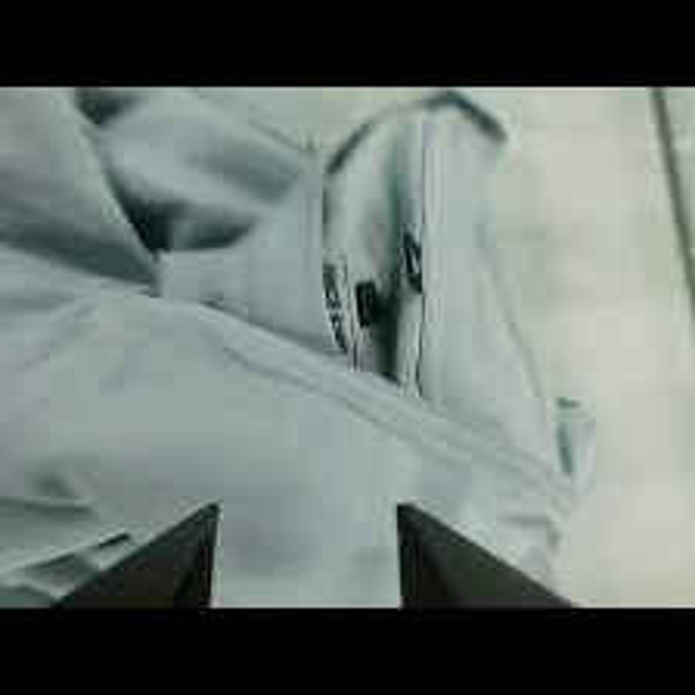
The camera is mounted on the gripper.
[INFO] 3D dist the spot at pixel (612, 566) to the spot at pixel (609, 414): 2.6 inches
[INFO] the spot at pixel (578, 535) depth (from camera): 12.0 inches
[INFO] 3D distance between the spot at pixel (578, 535) and the spot at pixel (609, 482): 1.1 inches
[INFO] camera depth of the spot at pixel (122, 578): 5.6 inches
[INFO] Euclidean the spot at pixel (587, 494)–the spot at pixel (122, 578): 9.0 inches
[INFO] depth to the spot at pixel (609, 482): 12.2 inches
[INFO] estimated depth of the spot at pixel (615, 451): 12.3 inches
